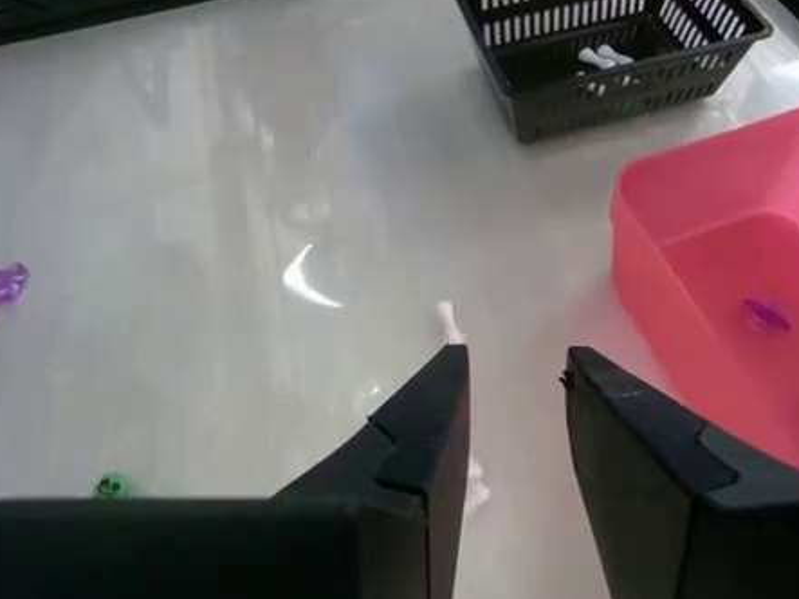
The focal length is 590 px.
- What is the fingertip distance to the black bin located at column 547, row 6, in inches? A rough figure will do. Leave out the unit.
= 13
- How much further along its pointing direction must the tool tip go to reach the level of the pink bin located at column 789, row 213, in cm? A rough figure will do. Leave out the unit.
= 20
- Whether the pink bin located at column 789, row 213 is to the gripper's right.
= Yes.
